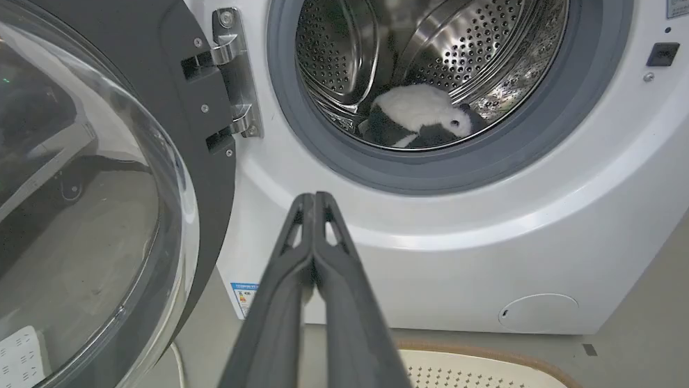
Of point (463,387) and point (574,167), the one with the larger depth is point (463,387).
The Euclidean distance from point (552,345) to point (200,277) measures 589 mm.
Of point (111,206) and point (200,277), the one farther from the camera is point (200,277).
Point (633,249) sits 457 mm from the camera.
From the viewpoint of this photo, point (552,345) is 610 mm away.
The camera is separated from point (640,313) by 647 mm.
